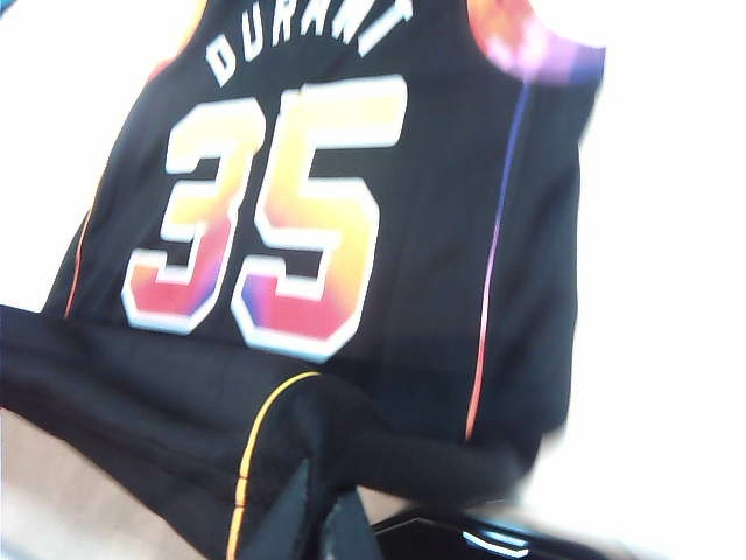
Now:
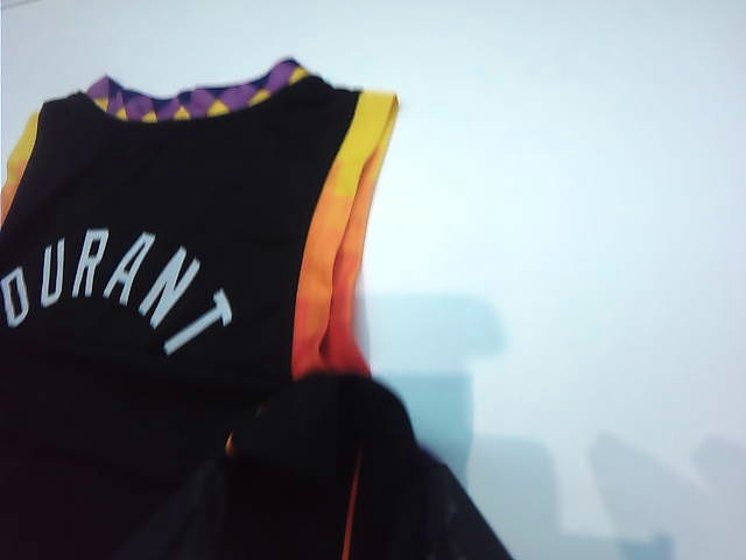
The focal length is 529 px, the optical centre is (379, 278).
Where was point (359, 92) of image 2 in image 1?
out of view
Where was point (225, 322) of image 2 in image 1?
[407, 18]
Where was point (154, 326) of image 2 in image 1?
[347, 42]
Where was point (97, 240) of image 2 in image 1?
[286, 5]
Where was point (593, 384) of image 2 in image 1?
out of view
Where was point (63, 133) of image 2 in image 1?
out of view
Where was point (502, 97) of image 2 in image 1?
out of view
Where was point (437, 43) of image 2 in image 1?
out of view
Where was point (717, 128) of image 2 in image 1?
out of view
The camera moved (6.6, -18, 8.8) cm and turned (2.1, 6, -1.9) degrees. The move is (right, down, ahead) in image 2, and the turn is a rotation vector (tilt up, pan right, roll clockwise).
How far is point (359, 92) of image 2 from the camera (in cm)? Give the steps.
Same point in image 1: out of view, so can't triangulate
Depth by eye ≈ 29.1 cm
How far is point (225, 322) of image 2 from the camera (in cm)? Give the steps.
Same point in image 1: (407, 18)
Lens distortion: small
With the camera's turn undone = (407, 18) rotated by (-2.1, -6, 1.9) degrees = (360, 42)
Shift in y = 42 - 322 = -280 px
Pixels from centre = 42 - 278 = -236 px
Depth = (focal length × move down - pixels from centre × move ahead) / shift = (529 × (-18) - (-236) × 8.8) / (-280) = (-9522 - (-2076.8)) / (-280) = -7445.2 / (-280) = 26.6 cm
